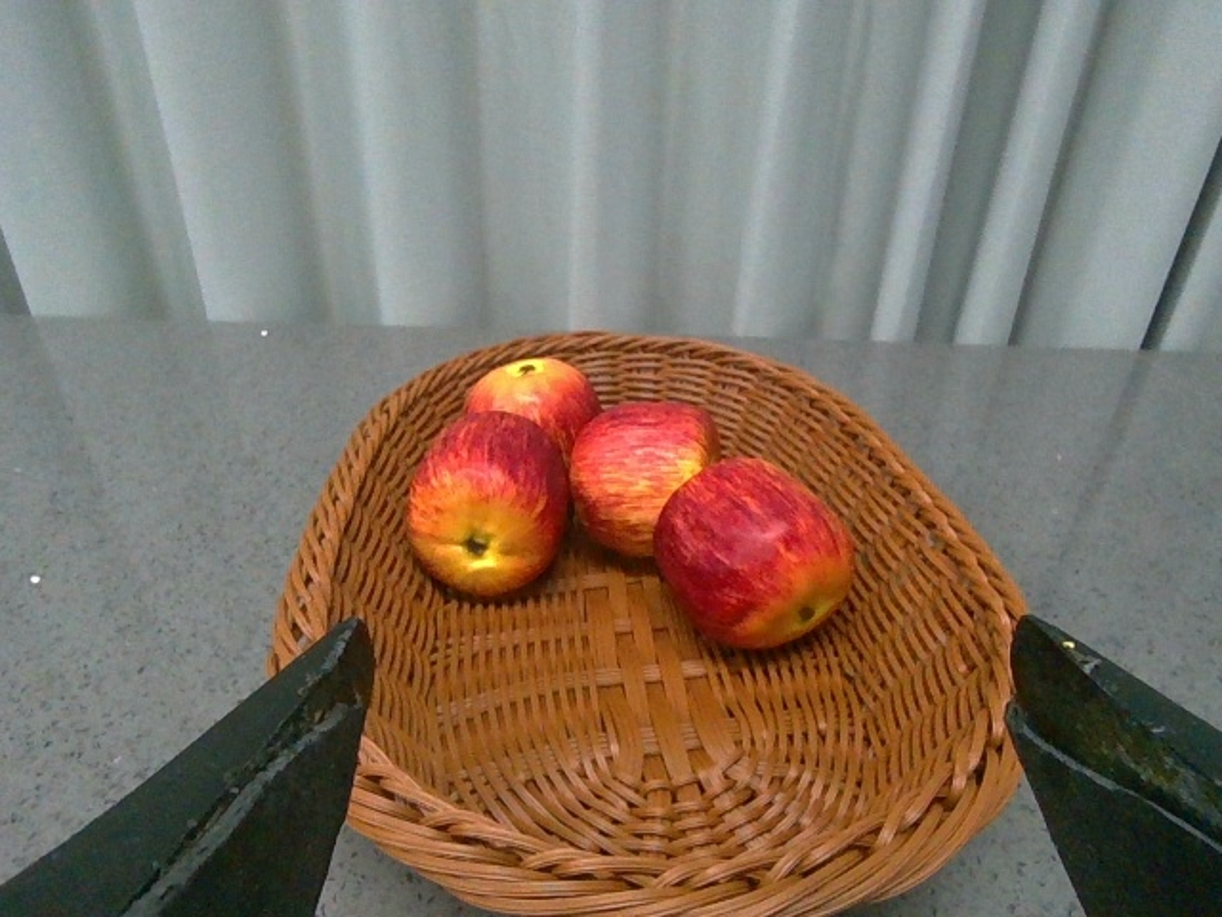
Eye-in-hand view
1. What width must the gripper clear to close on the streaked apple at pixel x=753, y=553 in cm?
approximately 7.1 centimetres
